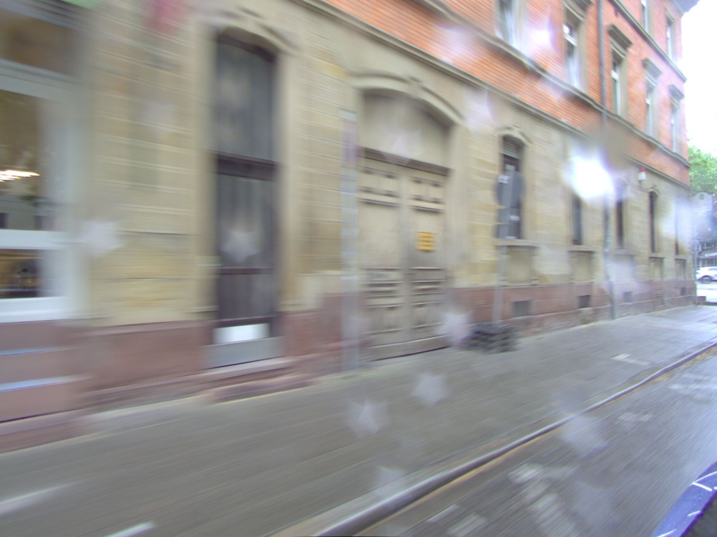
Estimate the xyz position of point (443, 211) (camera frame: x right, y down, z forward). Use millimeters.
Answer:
(1456, -930, 7619)

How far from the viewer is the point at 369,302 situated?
6.42 m

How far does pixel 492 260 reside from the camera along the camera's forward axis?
818cm

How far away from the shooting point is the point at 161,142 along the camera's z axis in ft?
14.1

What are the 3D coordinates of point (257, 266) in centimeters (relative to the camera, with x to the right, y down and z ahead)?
(-116, -3, 513)

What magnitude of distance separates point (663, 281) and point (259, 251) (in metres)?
14.9

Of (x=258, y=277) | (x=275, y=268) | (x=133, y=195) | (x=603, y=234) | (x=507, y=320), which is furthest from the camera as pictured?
(x=603, y=234)

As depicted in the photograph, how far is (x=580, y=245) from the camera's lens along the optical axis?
10.5 meters

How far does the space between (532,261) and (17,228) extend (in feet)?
27.8

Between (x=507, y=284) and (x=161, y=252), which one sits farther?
(x=507, y=284)

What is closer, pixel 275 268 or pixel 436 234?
pixel 275 268

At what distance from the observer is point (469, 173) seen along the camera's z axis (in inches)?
305

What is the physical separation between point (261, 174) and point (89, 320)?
2.37 m

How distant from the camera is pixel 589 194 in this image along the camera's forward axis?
37.2 feet

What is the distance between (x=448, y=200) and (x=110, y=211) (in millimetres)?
5361

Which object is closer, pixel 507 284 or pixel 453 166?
pixel 453 166

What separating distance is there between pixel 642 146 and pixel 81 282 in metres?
15.9

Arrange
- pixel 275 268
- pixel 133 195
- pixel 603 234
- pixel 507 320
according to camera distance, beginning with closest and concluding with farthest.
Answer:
pixel 133 195
pixel 275 268
pixel 507 320
pixel 603 234

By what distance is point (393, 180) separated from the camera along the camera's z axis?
6836 mm

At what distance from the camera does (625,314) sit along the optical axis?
12439mm

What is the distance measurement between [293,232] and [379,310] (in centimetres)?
196

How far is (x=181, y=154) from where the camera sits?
14.6 feet

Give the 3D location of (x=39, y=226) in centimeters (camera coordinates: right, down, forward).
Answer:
(-296, -38, 407)
